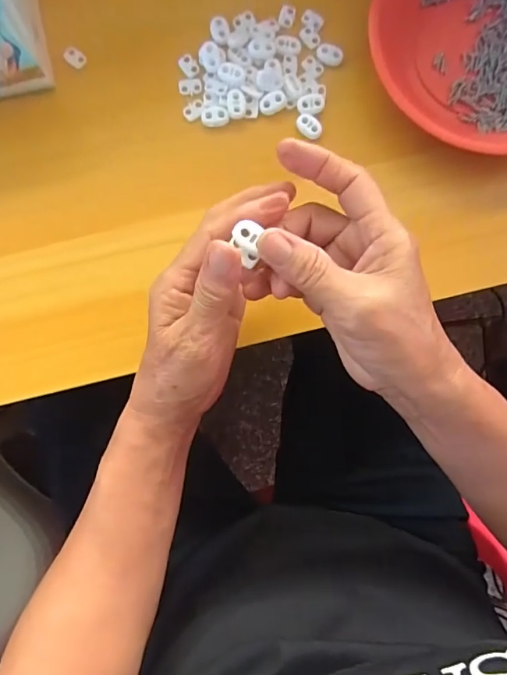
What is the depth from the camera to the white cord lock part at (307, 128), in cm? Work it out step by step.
Opposite edges: (309, 114), (309, 139)
Actual size parallel to the image plane: about 2.1 cm
Size in pixels = 139 - 114 = 25 px
Focal length: about 440 px
Distance = focal length * actual size / size in pixels = 440 * 2.1 / 25 = 37.0 cm
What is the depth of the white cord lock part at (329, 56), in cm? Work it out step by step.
Opposite edges: (315, 54), (343, 54)
Actual size parallel to the image plane: about 2.3 cm
Size in pixels = 343 - 315 = 28 px
Distance = focal length * actual size / size in pixels = 440 * 2.3 / 28 = 36.1 cm
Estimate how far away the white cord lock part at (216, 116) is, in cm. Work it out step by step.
Opposite edges: (200, 117), (229, 117)
Actual size parallel to the image plane: about 2.3 cm
Size in pixels = 229 - 200 = 29 px
Distance = focal length * actual size / size in pixels = 440 * 2.3 / 29 = 34.9 cm
